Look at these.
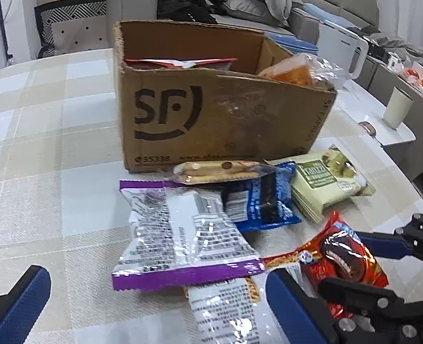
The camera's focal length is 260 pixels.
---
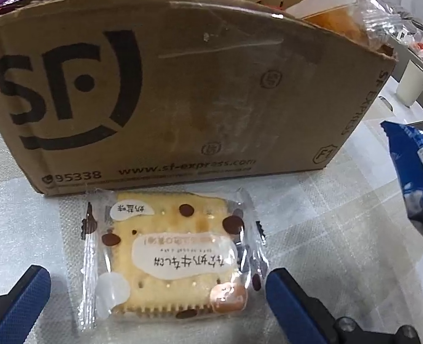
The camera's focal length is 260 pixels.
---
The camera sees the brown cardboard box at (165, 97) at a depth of 11.8 centimeters.
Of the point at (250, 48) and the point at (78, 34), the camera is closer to the point at (78, 34).
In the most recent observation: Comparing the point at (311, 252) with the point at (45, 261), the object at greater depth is the point at (311, 252).
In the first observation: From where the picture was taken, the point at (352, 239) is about 19.4 centimeters away.
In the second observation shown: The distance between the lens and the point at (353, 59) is 12.3 centimeters.
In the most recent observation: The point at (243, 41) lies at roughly 10.4 centimeters from the camera.
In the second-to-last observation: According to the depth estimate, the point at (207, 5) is 169.2 centimeters from the camera.
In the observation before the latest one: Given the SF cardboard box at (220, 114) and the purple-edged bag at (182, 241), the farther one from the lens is the SF cardboard box.
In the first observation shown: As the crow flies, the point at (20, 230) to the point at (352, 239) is 31.4 centimeters.
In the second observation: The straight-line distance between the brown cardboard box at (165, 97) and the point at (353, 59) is 10.8 centimeters.
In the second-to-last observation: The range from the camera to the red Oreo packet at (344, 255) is 19.0 centimeters.
